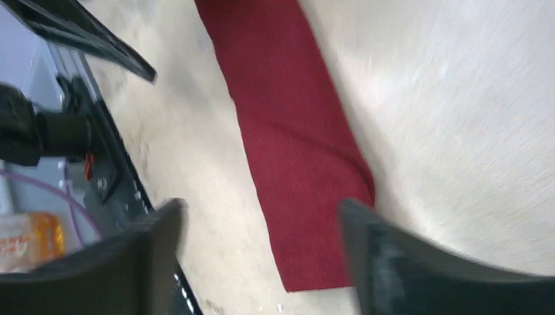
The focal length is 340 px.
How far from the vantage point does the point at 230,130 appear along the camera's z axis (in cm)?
30.1

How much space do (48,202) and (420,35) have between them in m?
0.634

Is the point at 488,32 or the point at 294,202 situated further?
the point at 294,202

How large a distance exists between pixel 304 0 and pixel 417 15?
0.280 feet

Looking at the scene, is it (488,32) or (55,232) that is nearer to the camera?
(488,32)

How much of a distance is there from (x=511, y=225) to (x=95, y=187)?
46.3cm

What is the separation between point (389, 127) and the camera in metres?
0.213

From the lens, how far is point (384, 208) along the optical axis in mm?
215

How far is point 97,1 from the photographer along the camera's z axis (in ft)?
1.524

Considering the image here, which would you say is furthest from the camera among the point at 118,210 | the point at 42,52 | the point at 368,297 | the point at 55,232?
the point at 42,52

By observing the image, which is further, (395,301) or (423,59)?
(423,59)

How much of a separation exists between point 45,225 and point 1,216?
0.060m

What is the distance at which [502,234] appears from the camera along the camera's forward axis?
0.176 m

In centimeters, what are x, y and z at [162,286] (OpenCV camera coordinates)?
(-4.6, 5.1, 13.0)

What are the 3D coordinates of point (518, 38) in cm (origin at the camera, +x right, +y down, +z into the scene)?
(12.1, -6.0, 17.3)

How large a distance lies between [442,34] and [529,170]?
86mm

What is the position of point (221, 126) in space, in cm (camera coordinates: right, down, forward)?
(-5.2, -2.8, 30.8)

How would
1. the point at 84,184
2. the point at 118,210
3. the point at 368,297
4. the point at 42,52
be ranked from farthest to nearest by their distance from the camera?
the point at 42,52 > the point at 84,184 > the point at 118,210 > the point at 368,297

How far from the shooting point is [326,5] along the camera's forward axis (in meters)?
0.240

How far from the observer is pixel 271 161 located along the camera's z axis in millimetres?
240

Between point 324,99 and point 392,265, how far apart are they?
0.135 metres

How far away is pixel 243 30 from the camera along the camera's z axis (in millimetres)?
257

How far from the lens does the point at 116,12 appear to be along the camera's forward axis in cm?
43.1
